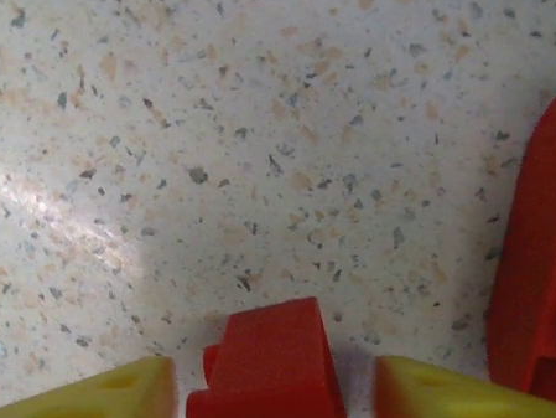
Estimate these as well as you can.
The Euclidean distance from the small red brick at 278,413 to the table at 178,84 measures 2.4 inches.
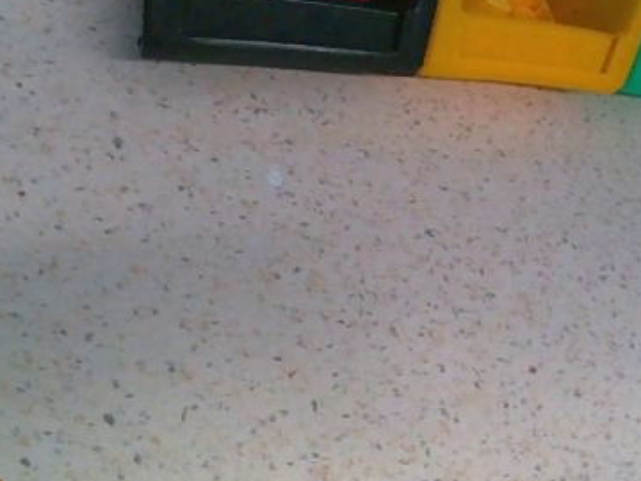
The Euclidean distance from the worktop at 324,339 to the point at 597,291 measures 5.8 inches.
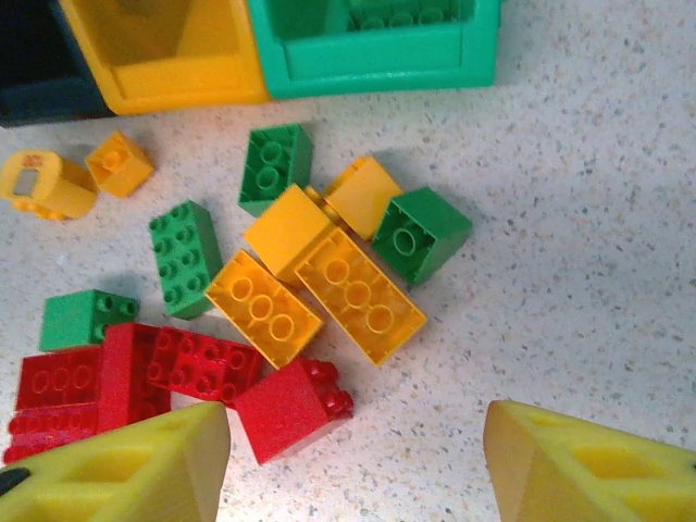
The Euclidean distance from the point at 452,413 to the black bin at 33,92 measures 13.7 inches.
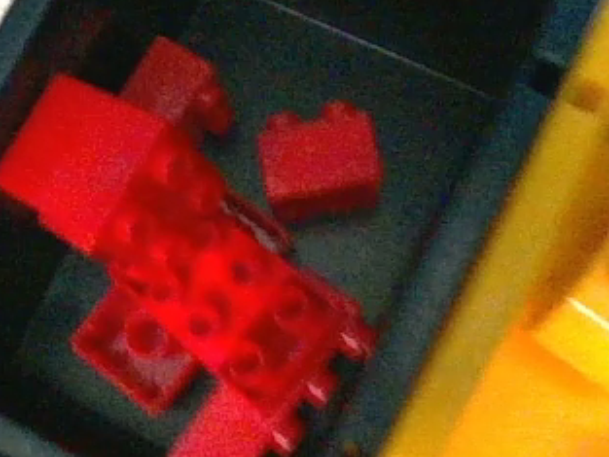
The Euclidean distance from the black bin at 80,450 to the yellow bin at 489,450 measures 4.6 inches.
